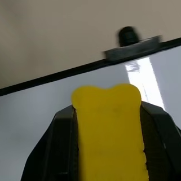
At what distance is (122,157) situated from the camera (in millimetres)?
82

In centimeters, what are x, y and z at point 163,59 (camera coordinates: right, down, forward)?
(3.9, -1.6, 12.0)

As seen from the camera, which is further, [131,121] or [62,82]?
[62,82]

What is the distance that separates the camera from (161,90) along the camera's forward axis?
11.5cm

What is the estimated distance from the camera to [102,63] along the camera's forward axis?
12.5 cm

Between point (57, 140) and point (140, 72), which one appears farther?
point (140, 72)

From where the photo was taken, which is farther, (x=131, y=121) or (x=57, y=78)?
(x=57, y=78)

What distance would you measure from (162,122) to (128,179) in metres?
0.023

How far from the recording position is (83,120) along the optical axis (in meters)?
0.089

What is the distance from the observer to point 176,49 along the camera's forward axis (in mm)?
120

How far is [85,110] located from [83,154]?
1.8 centimetres

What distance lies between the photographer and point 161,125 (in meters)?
0.078

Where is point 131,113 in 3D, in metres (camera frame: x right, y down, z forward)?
(0.017, 0.009, 0.092)

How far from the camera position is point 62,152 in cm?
6.8

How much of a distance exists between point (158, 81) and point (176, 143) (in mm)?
52

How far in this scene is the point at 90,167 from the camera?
0.263ft

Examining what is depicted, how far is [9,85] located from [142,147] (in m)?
0.096

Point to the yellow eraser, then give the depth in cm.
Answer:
(111,149), 8.3 cm
